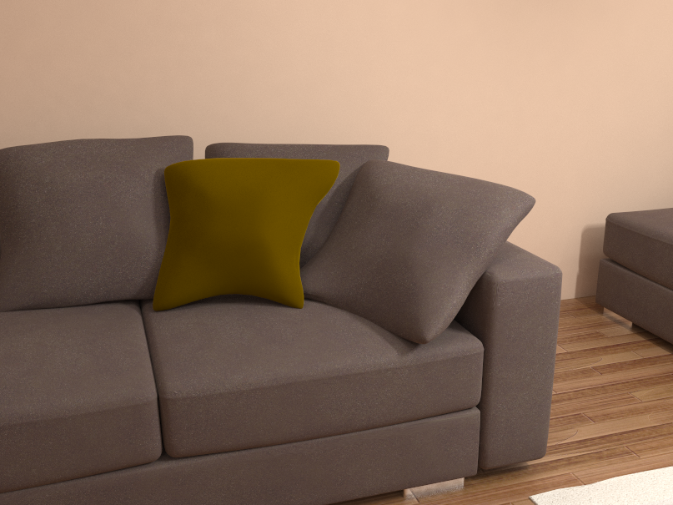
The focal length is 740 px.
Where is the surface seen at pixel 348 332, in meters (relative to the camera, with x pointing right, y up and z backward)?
(0.04, -0.26, -2.36)

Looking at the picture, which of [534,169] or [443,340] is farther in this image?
[534,169]

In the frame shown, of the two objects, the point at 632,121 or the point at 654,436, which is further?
the point at 632,121

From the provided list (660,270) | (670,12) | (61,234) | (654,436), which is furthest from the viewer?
(670,12)

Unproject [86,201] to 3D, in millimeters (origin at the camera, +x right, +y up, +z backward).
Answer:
(-889, 181, -2600)

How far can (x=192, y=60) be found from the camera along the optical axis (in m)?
3.22

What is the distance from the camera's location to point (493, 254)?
2.34 m

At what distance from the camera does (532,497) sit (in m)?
2.44

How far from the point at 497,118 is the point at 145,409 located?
2.44 metres

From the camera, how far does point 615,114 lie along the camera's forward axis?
3968 millimetres

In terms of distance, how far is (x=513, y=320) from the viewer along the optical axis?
2350 mm

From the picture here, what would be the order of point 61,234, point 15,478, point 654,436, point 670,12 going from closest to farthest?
point 15,478 → point 61,234 → point 654,436 → point 670,12

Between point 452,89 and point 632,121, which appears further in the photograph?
point 632,121

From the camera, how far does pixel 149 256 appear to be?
2.64m

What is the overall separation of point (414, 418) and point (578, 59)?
7.58 feet

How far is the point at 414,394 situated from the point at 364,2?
6.28 ft

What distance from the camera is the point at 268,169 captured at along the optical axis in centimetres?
264

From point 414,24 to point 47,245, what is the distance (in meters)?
1.96

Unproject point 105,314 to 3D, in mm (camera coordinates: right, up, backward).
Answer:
(-811, -217, -2561)

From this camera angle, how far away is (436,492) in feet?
8.13

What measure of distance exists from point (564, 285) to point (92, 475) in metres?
2.92

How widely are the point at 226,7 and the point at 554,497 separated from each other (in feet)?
7.67

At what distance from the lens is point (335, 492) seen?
232 centimetres
